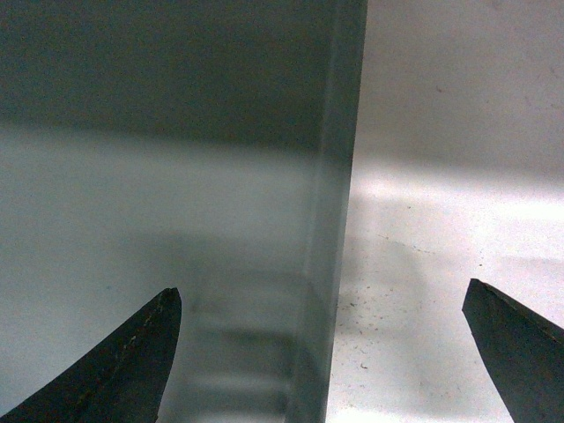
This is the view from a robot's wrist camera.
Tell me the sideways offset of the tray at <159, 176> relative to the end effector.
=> Left 2.0 inches
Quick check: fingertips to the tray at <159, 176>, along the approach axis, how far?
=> 1.2 inches
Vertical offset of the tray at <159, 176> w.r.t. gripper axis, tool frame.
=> Up 0.9 inches
